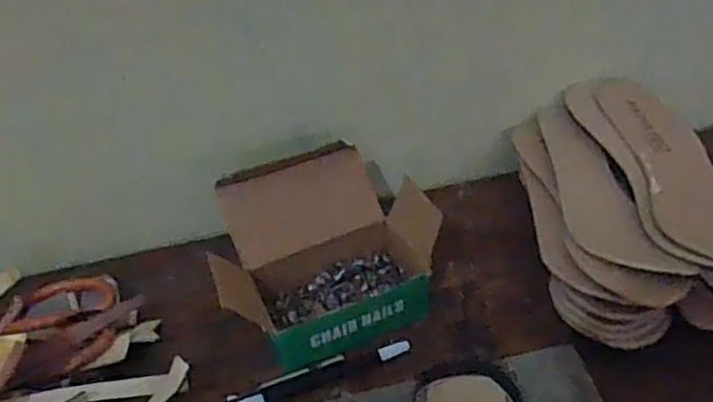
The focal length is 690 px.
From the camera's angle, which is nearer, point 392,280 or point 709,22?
point 392,280

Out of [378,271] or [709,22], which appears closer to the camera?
[378,271]

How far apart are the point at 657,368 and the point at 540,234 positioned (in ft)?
0.407

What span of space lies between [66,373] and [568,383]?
1.117 feet

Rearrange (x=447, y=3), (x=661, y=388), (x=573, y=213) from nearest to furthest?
(x=661, y=388), (x=573, y=213), (x=447, y=3)

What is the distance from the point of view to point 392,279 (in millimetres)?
541

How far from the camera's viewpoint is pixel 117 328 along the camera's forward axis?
0.513 meters

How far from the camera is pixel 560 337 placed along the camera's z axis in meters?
0.488

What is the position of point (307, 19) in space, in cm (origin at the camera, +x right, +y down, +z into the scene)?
(-3.9, -14.5, 55.5)

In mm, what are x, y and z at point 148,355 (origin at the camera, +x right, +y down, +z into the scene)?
(-152, 113, 506)

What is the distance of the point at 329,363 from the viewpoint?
499mm

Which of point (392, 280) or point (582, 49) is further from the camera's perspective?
point (582, 49)

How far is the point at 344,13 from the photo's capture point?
0.566 meters

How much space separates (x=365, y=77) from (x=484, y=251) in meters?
0.179

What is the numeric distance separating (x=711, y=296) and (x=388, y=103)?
0.973 feet

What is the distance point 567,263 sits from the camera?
49.1cm

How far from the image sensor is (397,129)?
2.044 ft

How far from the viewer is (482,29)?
0.595 metres

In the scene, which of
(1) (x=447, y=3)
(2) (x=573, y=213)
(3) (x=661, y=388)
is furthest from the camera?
(1) (x=447, y=3)

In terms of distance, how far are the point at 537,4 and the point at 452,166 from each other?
0.161 meters

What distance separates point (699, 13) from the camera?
62.0cm

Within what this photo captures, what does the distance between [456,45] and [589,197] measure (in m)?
0.174

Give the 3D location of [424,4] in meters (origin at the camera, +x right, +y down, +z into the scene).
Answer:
(0.057, -0.164, 0.581)
